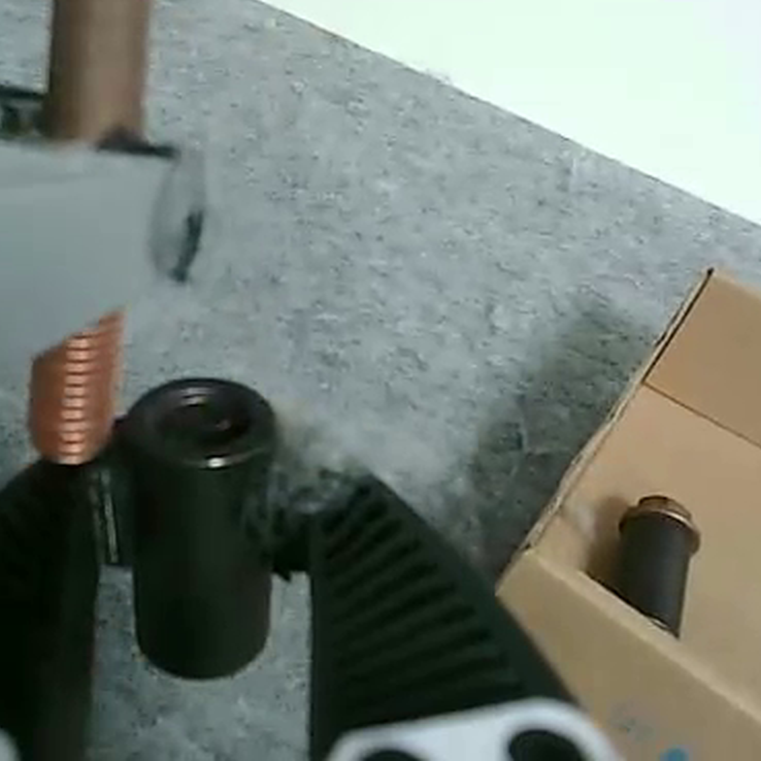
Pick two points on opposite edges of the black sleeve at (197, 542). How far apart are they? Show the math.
Real size ≈ 3.8 cm
Opposite edges: (197, 378), (197, 679)
Size in the image = 679 - 378 = 301 px
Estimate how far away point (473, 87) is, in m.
0.485
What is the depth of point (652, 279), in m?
0.383
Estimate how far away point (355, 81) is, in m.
0.471
